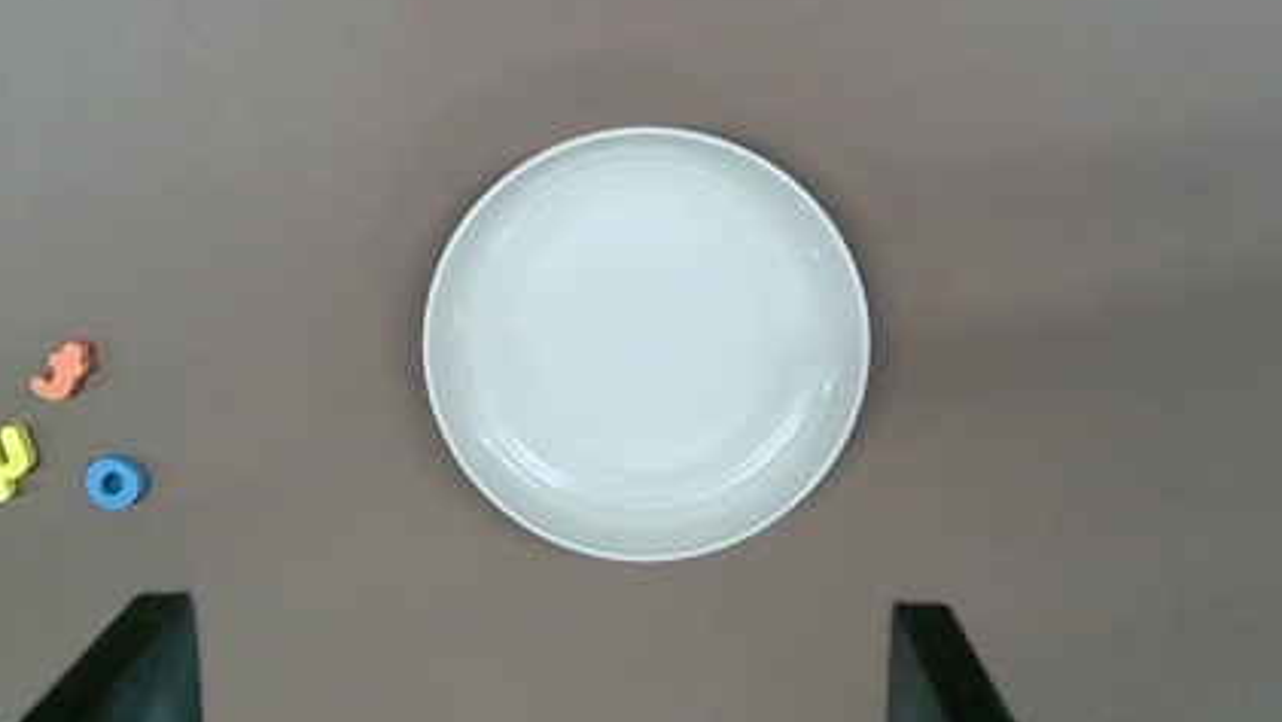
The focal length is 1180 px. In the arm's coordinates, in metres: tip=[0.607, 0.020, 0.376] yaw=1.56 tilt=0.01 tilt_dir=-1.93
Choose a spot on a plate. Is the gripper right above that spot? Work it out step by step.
Plate: at (647, 309)
Spot straight below the gripper: (609, 239)
Error right in the picture: about 0.016 m
Error up in the picture: about -0.033 m
Picture right, in the arm's axes = (cos(yaw), sin(yaw)) = (cos(1.56), sin(1.56)) = (0.011, 1.000)
Picture up, in the arm's axes = (-sin(yaw), cos(yaw)) = (-1.000, 0.011)
Move = error right * picture right + error up * picture up = 0.016 * (0.011, 1.000) + (-0.033) * (-1.000, 0.011) = (0.033, 0.016) m
New position = tip + move = (0.607, 0.020) + (0.033, 0.016) = (0.640, 0.036) m
Distance to move = sqrt(0.033^2 + 0.016^2) = 0.037 m
Lined up (within 0.02 m)? 0.037 >= 0.02, so no
